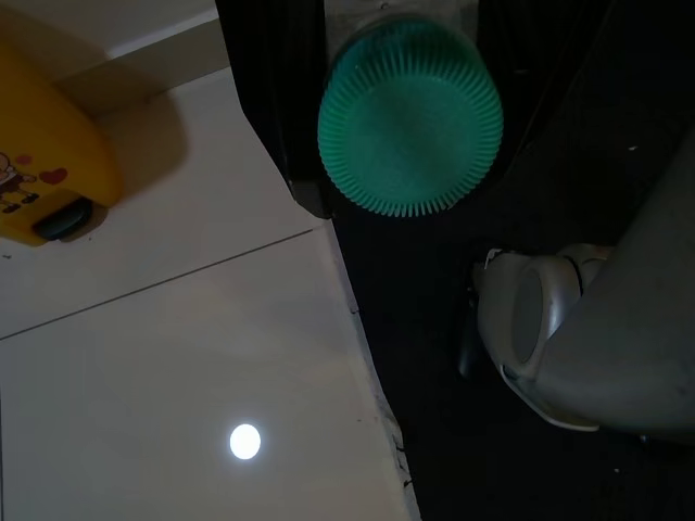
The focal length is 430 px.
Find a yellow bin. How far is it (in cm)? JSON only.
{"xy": [57, 160], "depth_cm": 49.7}
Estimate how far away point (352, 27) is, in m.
0.069
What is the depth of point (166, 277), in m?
0.572
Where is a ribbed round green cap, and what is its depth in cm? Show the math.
Location: (411, 114)
Endpoints: (380, 213), (441, 29)
Size in pixels = sqrt((441 - 380)^2 + (213 - 29)^2) = 194 px
Physical size ≈ 3.0 cm
Distance from the camera = focal length * physical size / size in pixels = 430 * 3.0 / 194 = 6.6 cm
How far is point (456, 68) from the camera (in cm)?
6.3
